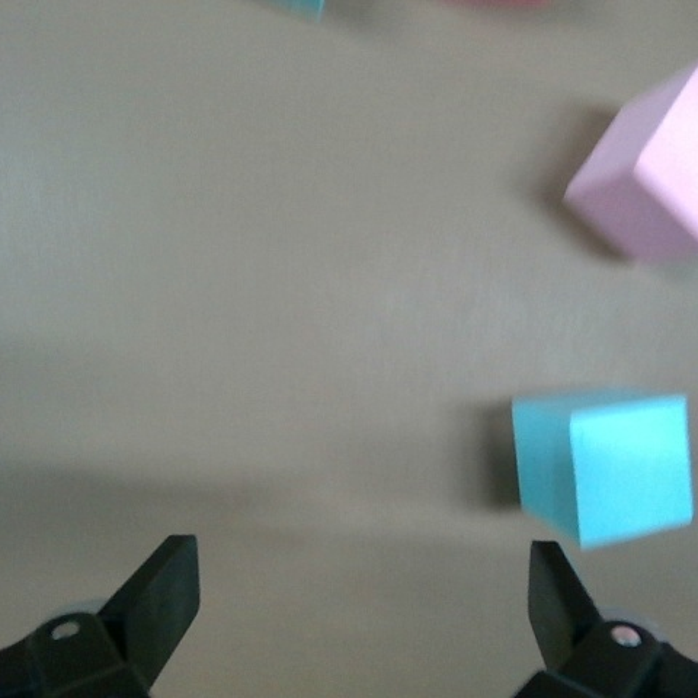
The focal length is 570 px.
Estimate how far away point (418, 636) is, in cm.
29.2
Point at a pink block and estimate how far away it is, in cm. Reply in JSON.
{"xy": [668, 181], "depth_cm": 25.4}
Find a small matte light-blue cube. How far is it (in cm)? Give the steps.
Position in the image: (601, 454)
Opposite edges: (517, 476), (690, 460)
Size in the image = √((690 − 517)² + (476 − 460)²) = 174 px
True size ≈ 8.2 cm
Depth = focal length × true size / size in the image = 570 × 8.2 / 174 = 26.9 cm
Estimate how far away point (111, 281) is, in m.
0.25
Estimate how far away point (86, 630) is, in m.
0.10
